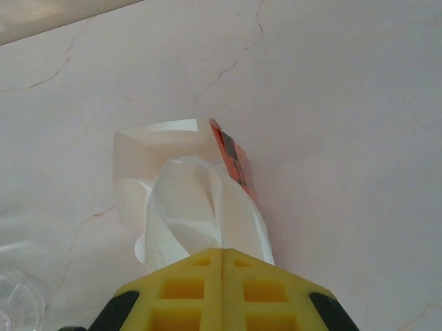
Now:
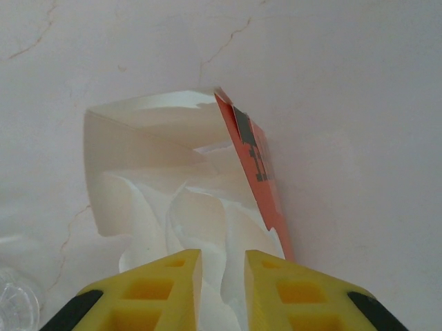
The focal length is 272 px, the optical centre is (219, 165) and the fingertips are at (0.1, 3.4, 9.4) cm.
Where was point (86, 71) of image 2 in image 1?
[97, 100]
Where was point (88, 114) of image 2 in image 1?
[117, 135]
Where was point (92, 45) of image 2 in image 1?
[103, 79]
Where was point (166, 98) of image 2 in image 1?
[172, 124]
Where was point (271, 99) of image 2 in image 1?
[251, 126]
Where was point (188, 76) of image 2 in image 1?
[184, 106]
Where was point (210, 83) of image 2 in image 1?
[203, 112]
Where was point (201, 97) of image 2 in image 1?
[198, 123]
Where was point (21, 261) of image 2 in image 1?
[29, 265]
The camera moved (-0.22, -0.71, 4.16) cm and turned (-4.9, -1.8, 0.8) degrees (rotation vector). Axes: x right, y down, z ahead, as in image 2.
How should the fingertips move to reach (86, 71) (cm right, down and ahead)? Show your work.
Same point in image 1: (97, 100)
Lens distortion: small
Without the rotation = (97, 100) rotated by (4.9, 1.8, -0.8) degrees = (103, 78)
Shift in x = 103 − 86 = 17 px
Pixels from centre = 103 − 219 = -116 px
Depth = (focal length × move right − pixels from centre × move ahead) ÷ shift = (272 × (-0.22) − (-116) × 4.16) ÷ 17 = (-59.84 − (-482.56)) ÷ 17 = 422.72 ÷ 17 = 24.9 cm
Right of the camera ≈ -12.3 cm
Down from the camera ≈ -8.7 cm
From the fingertips = (right, down, depth) − fingertips = (-12.3, -8.7, 24.9) − (0.1, 3.4, 9.4) = (-12.4, -12.1, 15.5) cm
Between the fingers? no
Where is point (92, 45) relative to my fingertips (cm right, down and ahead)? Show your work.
Same point in image 1: (103, 79)
Lens distortion: small, but the point shifts too little to triangulate reliably
Estimated depth ≈ 25.0 cm
Right of the camera = (x − centre x) × depth ÷ focal length = (92 − 219) × 25.0 ÷ 272 = -11.7 cm
Down from the camera = (y − centre y) × depth ÷ focal length = (45 − 165) × 25.0 ÷ 272 = -11.0 cm
From the fingertips = (right, down, depth) − fingertips = (-11.7, -11.0, 25.0) − (0.1, 3.4, 9.4) = (-11.8, -14.4, 15.6) cm
Between the fingers? no
